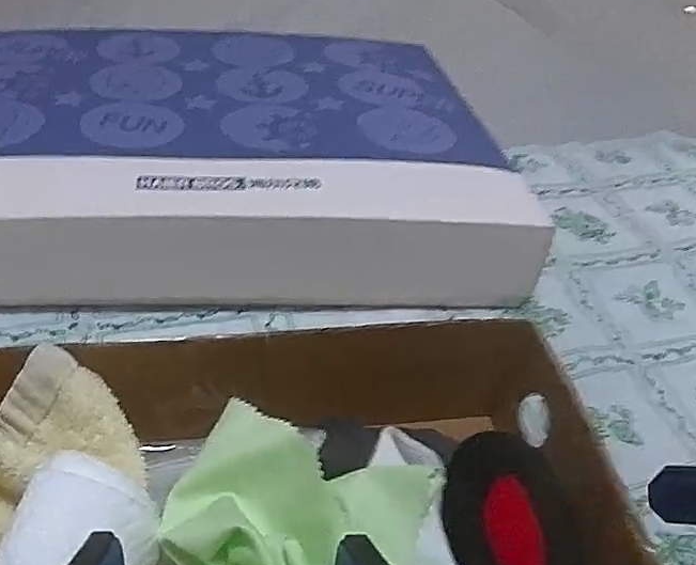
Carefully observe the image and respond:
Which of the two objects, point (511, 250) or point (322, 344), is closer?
point (322, 344)

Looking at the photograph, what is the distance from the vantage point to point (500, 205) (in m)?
0.444

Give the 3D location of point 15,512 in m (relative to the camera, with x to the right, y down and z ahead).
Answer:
(-0.103, 0.071, 0.226)

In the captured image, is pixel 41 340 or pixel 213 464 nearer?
pixel 213 464

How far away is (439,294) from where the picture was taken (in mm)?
445

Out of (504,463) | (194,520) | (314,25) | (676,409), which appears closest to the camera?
(194,520)

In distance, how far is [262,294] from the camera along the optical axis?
421mm

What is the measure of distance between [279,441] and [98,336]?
164 millimetres

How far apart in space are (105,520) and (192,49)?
0.418 metres

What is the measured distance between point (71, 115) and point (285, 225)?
163mm

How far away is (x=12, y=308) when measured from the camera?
15.58 inches

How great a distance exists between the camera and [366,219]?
41.1 centimetres

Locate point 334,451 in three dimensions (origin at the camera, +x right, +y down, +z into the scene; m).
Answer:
(-0.005, 0.062, 0.292)

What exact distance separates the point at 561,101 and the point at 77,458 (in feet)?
2.007

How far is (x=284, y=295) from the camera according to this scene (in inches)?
16.69

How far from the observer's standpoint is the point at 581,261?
1.698ft

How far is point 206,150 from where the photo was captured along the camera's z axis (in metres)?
0.445

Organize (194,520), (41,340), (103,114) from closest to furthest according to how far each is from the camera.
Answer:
(194,520), (41,340), (103,114)

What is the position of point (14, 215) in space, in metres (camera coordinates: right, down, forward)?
(-0.163, -0.036, 0.369)

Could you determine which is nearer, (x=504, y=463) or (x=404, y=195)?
(x=504, y=463)

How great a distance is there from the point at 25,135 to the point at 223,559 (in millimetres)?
297

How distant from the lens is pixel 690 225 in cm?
58.1

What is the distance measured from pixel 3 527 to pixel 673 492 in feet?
0.703
